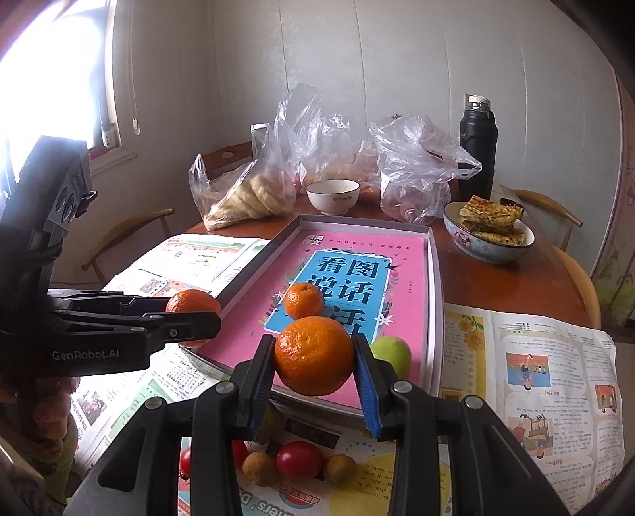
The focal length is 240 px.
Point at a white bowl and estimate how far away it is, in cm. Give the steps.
Pixel: (329, 196)
Edge pixels: (308, 197), (358, 197)
Span in pixels = 358 - 308 = 50 px
Physical span ≈ 10.1 cm
Distance = focal length · physical span / span in pixels = 240 · 10.1 / 50 = 48.5 cm
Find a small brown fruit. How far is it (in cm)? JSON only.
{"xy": [258, 466], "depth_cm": 12.6}
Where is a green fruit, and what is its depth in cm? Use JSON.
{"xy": [393, 350], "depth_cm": 16.7}
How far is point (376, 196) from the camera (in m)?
0.515
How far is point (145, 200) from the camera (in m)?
0.905
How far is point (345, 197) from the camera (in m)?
0.459
